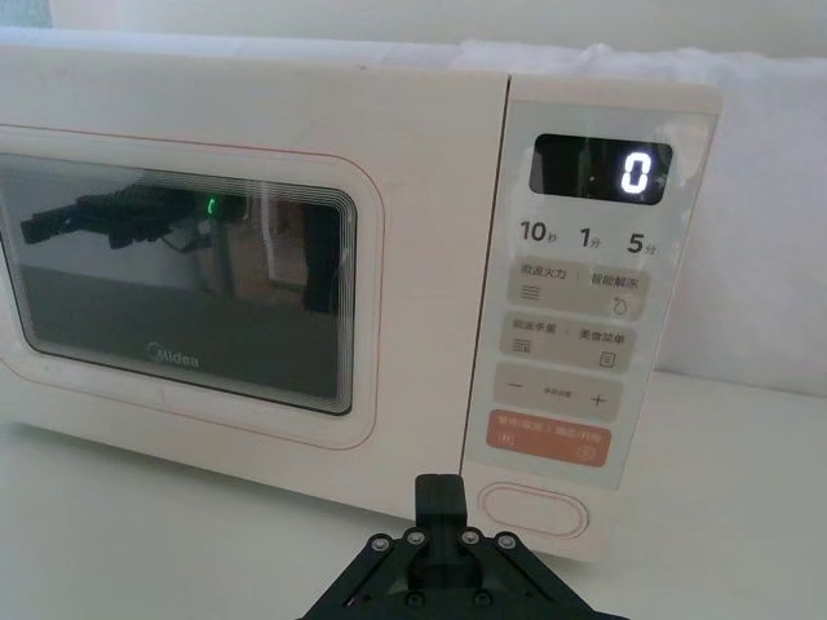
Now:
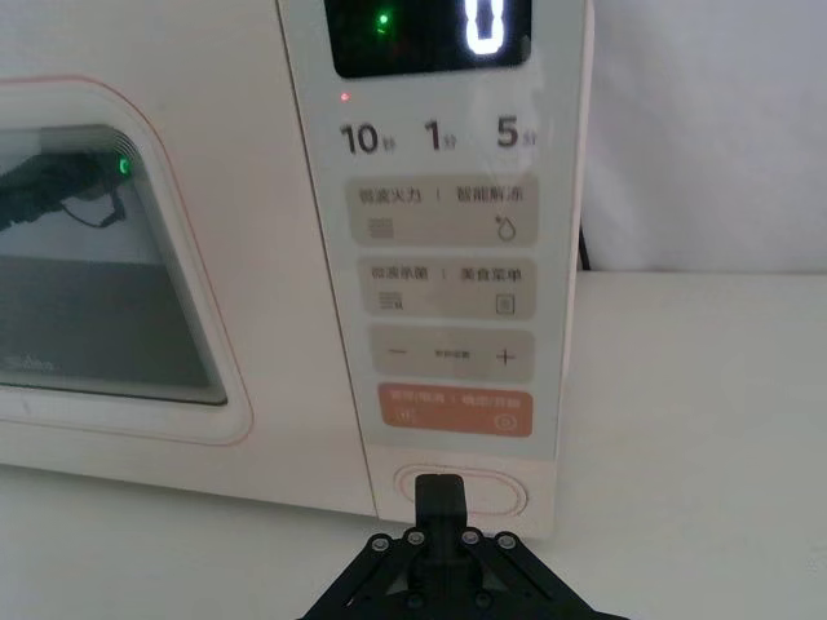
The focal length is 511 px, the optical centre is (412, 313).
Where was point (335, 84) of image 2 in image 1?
[526, 195]
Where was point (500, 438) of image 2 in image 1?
[578, 466]
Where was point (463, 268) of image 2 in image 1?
[582, 329]
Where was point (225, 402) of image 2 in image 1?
[347, 412]
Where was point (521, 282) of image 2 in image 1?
[623, 345]
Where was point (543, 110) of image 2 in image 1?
[662, 233]
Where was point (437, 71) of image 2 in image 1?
[598, 198]
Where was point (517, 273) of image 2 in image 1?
[621, 338]
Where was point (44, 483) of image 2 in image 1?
[140, 470]
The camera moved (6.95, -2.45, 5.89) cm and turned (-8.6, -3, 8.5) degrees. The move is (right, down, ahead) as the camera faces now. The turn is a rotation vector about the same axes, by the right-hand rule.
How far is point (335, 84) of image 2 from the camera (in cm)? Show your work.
Match in image 1: (526, 195)
Lens distortion: small
Corrected for the turn = (526, 195) rotated by (8.6, 3, -8.5) degrees = (535, 90)
Shift in x = 535 − 335 = 200 px
Pixels from centre = 535 − 412 = 123 px
Depth = (focal length × move right − pixels from centre × move ahead) / shift = (511 × 6.95 − 123 × 5.89) / 200 = (3551.45 − 724.47) / 200 = 2826.98 / 200 = 14.1 cm
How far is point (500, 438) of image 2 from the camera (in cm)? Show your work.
Match in image 1: (578, 466)
Lens distortion: small
Corrected for the turn = (578, 466) rotated by (8.6, 3, -8.5) degrees = (618, 360)
Shift in x = 618 − 500 = 118 px
Pixels from centre = 618 − 412 = 206 px
Depth = (focal length × move right − pixels from centre × move ahead) / shift = (511 × 6.95 − 206 × 5.89) / 118 = (3551.45 − 1213.34) / 118 = 2338.11 / 118 = 19.8 cm
